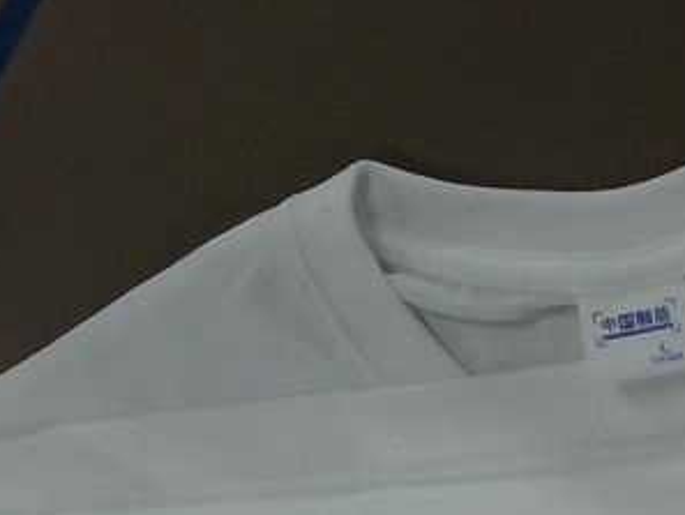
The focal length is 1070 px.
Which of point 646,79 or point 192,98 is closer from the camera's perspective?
point 646,79

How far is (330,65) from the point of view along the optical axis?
1.006 ft

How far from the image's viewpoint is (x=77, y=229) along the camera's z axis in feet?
1.134

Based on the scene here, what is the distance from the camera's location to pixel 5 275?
0.359 meters

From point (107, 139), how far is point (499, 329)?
13.2 cm

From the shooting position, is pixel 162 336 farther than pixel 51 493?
No

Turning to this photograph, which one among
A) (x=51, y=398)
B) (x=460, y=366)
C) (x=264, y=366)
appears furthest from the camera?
(x=51, y=398)

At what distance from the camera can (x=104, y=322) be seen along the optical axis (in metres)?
0.345

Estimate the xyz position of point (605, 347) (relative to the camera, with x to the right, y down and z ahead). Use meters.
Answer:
(0.072, 0.025, 0.288)

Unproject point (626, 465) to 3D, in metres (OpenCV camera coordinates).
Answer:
(0.079, 0.058, 0.293)

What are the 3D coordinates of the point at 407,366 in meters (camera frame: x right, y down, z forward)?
(0.019, 0.031, 0.311)

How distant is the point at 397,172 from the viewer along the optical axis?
0.302 meters

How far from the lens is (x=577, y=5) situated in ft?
0.918

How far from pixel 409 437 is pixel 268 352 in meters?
0.049

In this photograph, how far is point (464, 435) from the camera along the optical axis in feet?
1.011

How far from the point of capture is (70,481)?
36.1 cm

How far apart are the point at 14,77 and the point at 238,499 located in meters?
0.146

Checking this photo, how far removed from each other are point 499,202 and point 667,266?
0.162ft

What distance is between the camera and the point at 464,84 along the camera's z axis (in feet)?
0.966

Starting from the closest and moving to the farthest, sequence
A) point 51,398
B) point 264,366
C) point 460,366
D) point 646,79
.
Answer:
1. point 646,79
2. point 460,366
3. point 264,366
4. point 51,398

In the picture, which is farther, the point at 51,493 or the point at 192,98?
the point at 51,493

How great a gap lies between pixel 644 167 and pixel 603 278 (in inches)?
1.27

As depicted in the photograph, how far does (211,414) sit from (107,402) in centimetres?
3.6
